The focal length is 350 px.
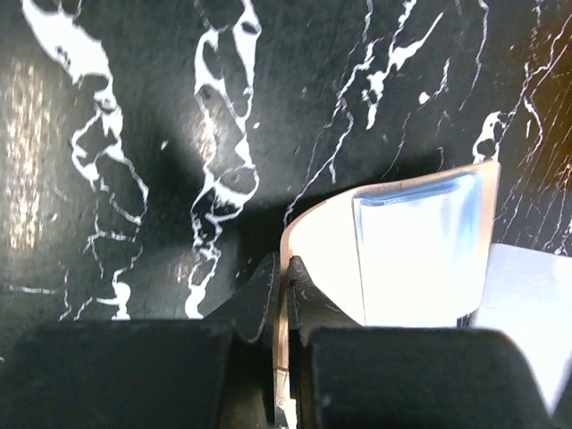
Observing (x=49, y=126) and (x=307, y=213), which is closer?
(x=49, y=126)

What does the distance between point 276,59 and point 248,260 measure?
0.304 feet

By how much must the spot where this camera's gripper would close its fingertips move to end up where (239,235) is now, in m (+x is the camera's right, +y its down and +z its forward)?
(-0.021, -0.011, 0.017)

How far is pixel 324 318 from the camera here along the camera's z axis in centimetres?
8.1

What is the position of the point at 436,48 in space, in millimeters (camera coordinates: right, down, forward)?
(75, -85, 173)

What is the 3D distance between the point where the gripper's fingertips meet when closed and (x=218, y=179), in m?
0.046

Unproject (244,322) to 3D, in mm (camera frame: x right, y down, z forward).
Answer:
(-10, 23, 78)

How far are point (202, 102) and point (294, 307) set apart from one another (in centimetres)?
9.3

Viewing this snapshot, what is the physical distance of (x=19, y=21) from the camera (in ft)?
0.362

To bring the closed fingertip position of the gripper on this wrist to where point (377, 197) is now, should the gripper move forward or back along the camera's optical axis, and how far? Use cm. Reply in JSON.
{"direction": "forward", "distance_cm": 1.9}

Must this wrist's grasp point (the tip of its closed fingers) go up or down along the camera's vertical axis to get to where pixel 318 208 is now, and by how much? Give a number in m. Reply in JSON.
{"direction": "up", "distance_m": 0.024}

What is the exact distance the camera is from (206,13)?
0.425 ft

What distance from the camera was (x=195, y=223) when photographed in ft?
0.510

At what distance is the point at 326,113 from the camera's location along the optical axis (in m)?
0.162

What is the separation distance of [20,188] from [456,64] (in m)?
0.206

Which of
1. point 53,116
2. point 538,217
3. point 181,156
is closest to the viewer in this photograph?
point 53,116

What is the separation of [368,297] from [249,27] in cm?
13.5

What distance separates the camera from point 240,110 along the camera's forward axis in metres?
0.147

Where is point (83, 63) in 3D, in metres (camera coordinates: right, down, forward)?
(-0.071, -0.054, 0.120)

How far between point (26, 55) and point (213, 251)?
0.326 feet

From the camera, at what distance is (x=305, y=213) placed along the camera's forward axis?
0.536 ft

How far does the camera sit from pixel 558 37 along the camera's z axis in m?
0.203

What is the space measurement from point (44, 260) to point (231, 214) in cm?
7.7

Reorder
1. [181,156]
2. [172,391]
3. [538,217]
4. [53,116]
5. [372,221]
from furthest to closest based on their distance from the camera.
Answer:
[538,217]
[372,221]
[181,156]
[53,116]
[172,391]

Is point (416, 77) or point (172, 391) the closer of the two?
point (172, 391)

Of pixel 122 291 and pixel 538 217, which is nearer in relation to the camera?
pixel 122 291

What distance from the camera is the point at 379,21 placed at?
0.157 metres
